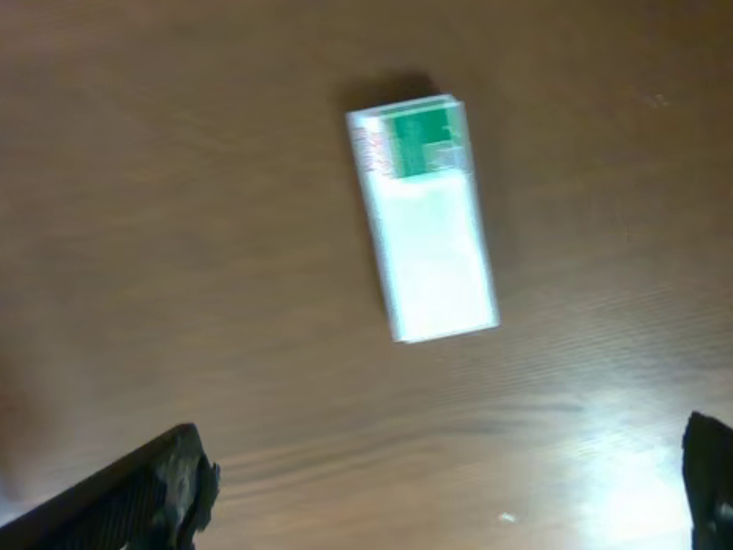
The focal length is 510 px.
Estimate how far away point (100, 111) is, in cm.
26.9
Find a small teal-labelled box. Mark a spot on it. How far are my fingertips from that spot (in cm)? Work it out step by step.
Where the fingertips would meet: pixel (421, 452), depth ≈ 9.5 cm
Small teal-labelled box: pixel (407, 134), depth ≈ 25.6 cm
Ahead = object depth - fingertip depth = 25.6 - 9.5 = 16.1 cm
Right of the fingertips ≈ -0.7 cm
Down from the fingertips ≈ -10.0 cm
Distance = sqrt(ahead^2 + right^2 + down^2) = sqrt(16.1^2 + (-0.7)^2 + (-10.0)^2) = 19.0 cm
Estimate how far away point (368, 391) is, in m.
0.304
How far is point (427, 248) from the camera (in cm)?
26.7
